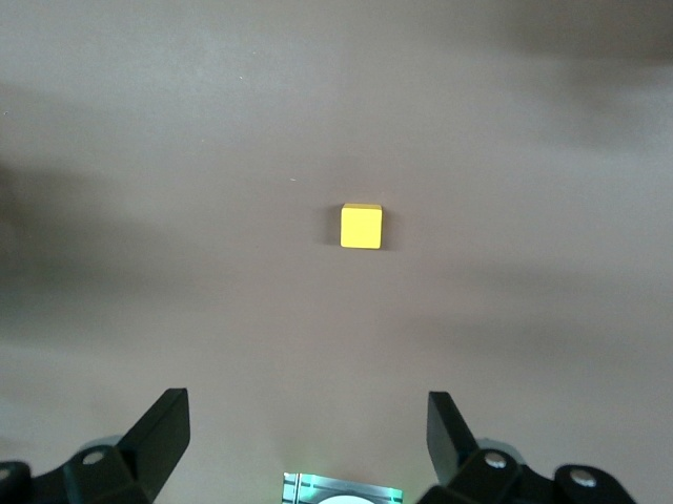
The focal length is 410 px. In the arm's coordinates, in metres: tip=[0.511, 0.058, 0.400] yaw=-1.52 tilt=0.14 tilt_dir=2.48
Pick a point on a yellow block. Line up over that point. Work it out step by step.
Yellow block: pixel (361, 219)
Spot straight below the gripper: (354, 236)
Error right in the picture ≈ 0.009 m
Error up in the picture ≈ 0.022 m
Picture right, in the arm's axes = (cos(yaw), sin(yaw)) = (cos(-1.52), sin(-1.52)) = (0.051, -0.999)
Picture up, in the arm's axes = (-sin(yaw), cos(yaw)) = (0.999, 0.051)
Move = error right × picture right + error up × picture up = 0.009 × (0.051, -0.999) + 0.022 × (0.999, 0.051) = (0.022, -0.008) m
New position = tip + move = (0.511, 0.058) + (0.022, -0.008) = (0.533, 0.050) m
Length of the move = √(0.022² + (-0.008)²) = 0.023 m
Lined up to begin with (within 0.02 m)? 0.023 ≥ 0.02, so no
